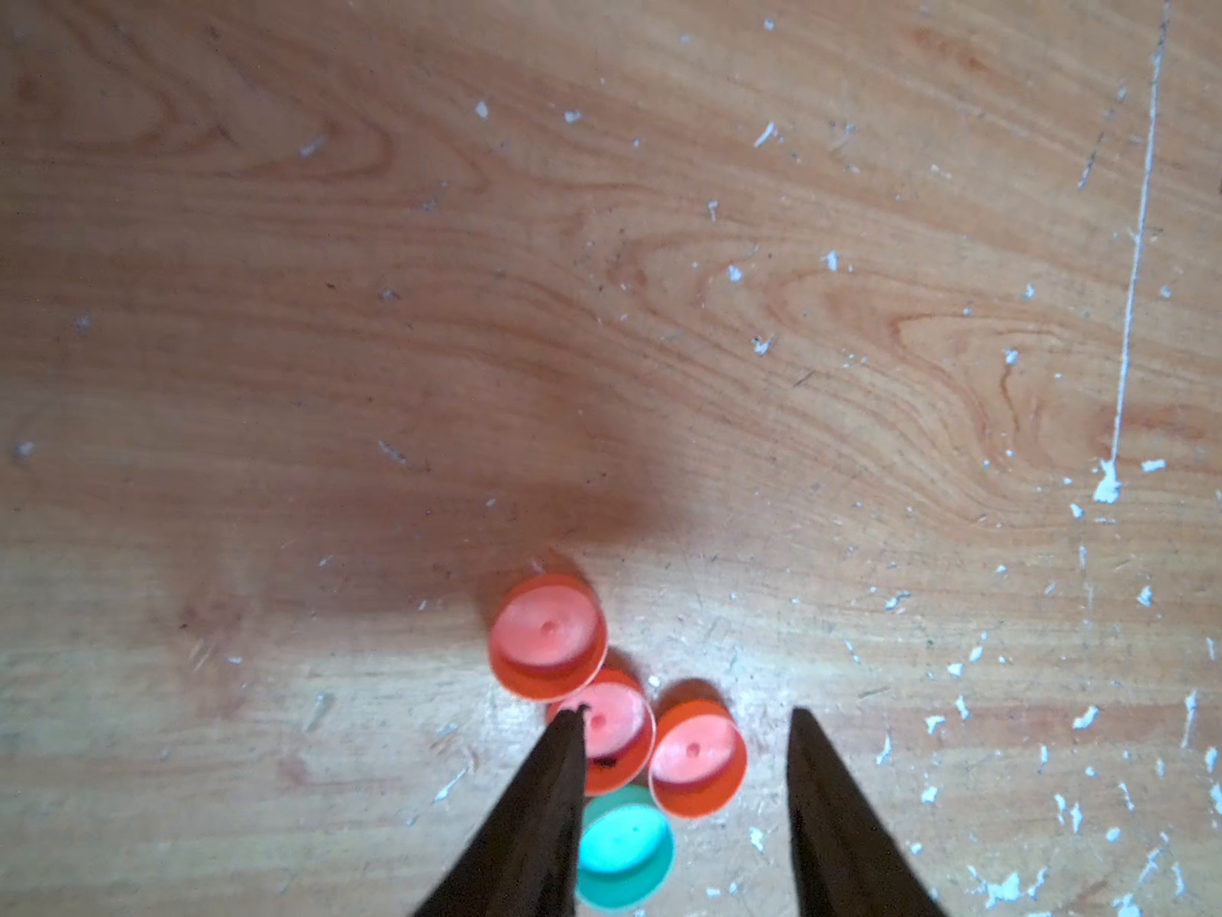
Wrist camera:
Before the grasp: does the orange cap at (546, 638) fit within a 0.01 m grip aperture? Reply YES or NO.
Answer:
NO
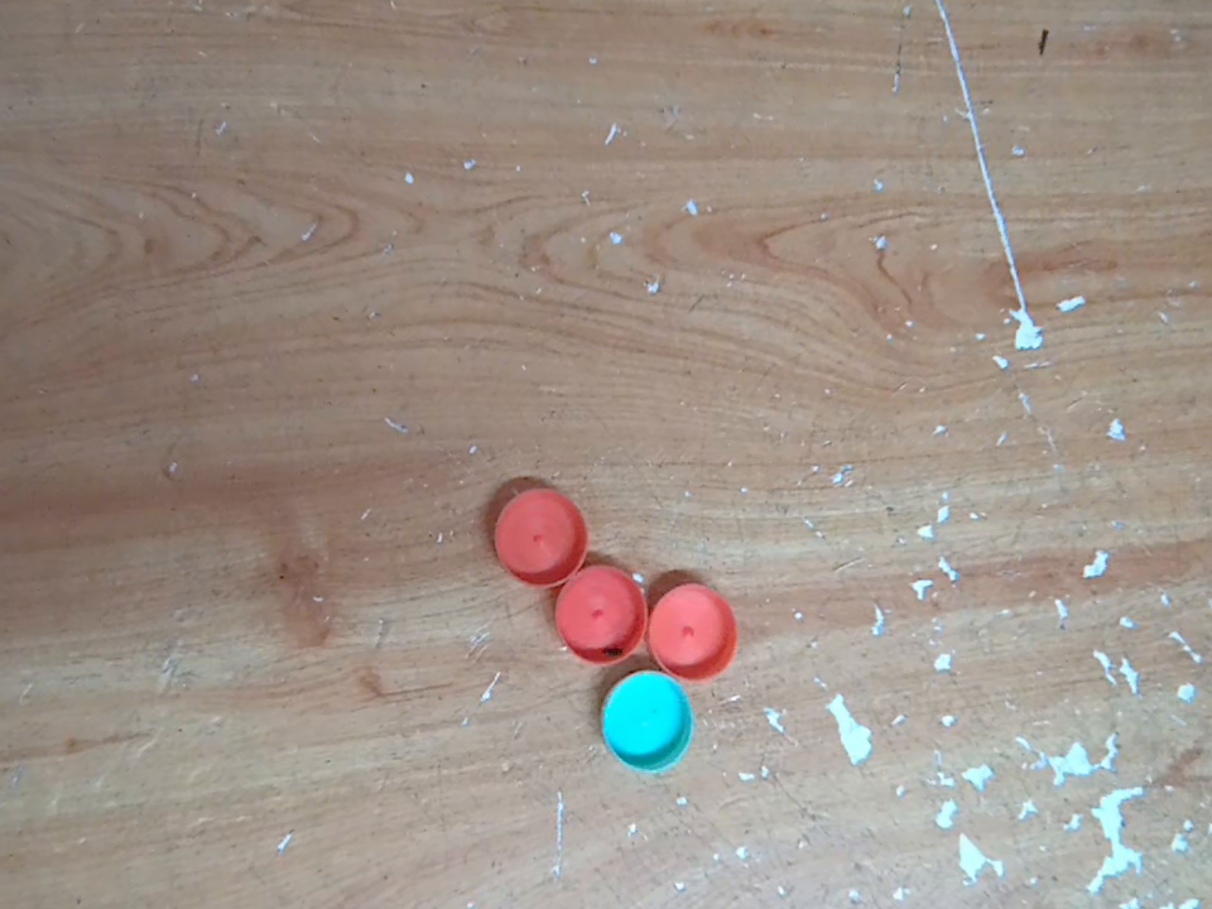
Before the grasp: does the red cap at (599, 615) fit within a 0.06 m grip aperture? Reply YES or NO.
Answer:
YES
